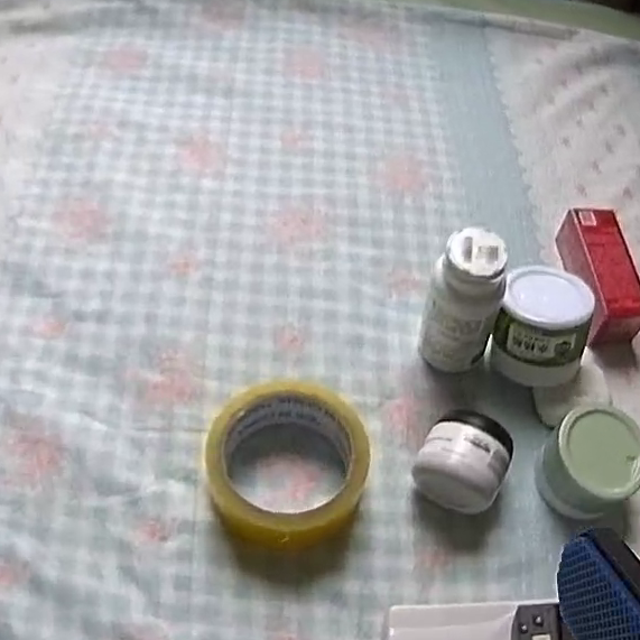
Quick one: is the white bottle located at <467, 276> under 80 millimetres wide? Yes.
